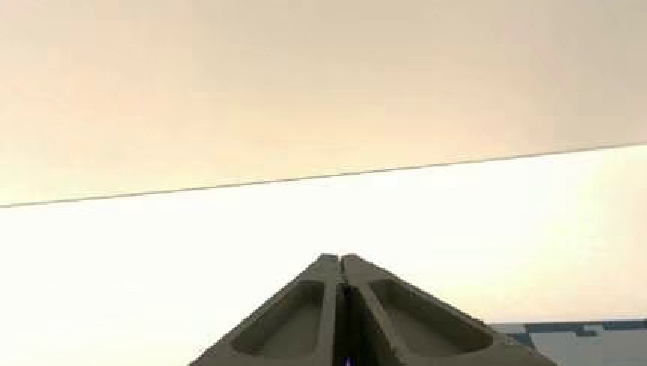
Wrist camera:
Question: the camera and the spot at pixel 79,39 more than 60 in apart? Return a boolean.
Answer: False

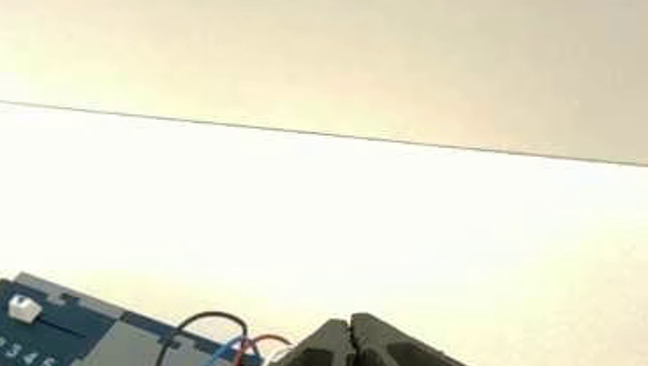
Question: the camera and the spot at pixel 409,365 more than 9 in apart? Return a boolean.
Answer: False

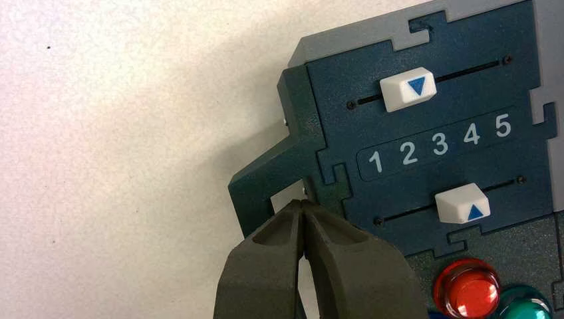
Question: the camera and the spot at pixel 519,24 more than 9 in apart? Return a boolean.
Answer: False

